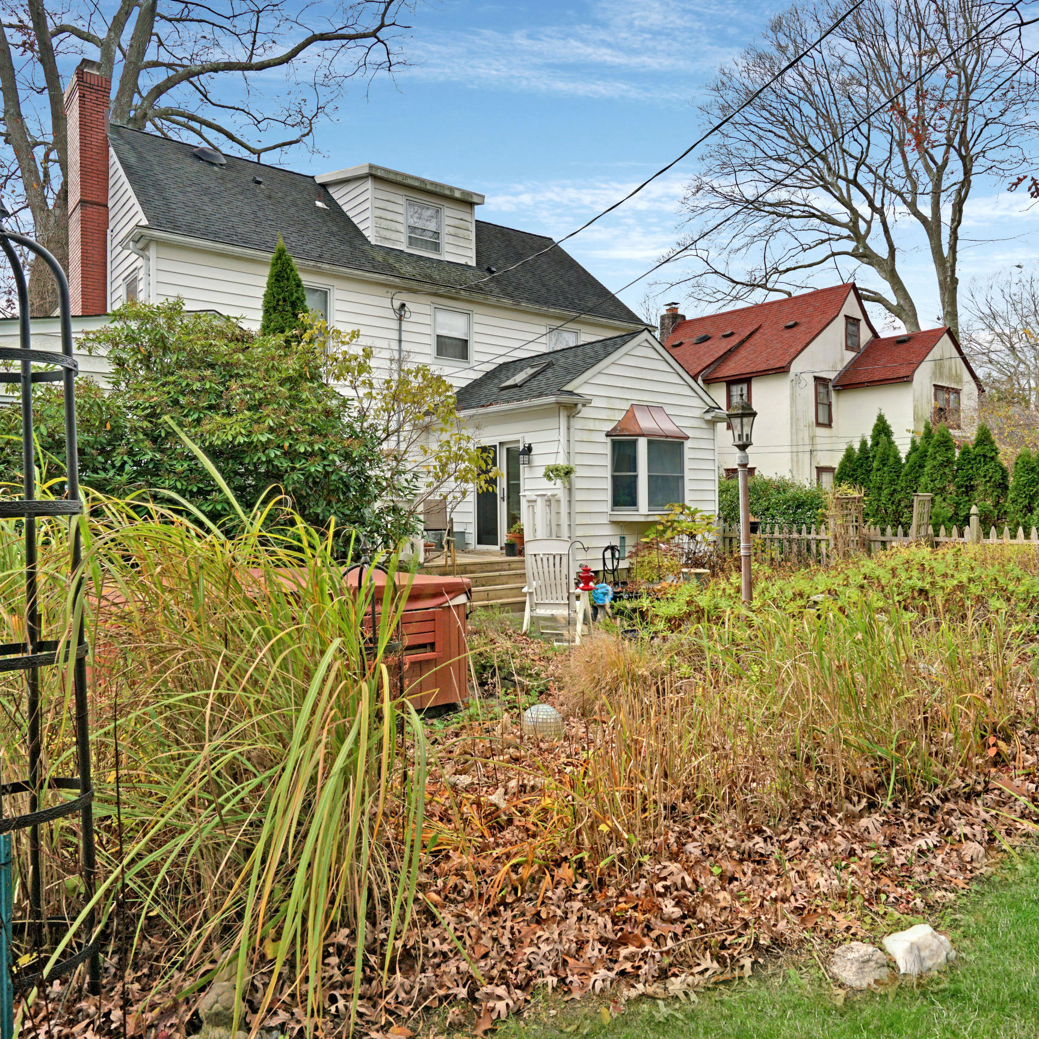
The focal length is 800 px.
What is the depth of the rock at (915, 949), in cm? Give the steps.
Endpoints: (894, 959), (948, 939)
True size ≈ 18.2 cm
Apparent size = sqrt((948 - 894)^2 + (959 - 939)^2) = 58 px
Depth = focal length * true size / apparent size = 800 * 18.2 / 58 = 251.0 cm
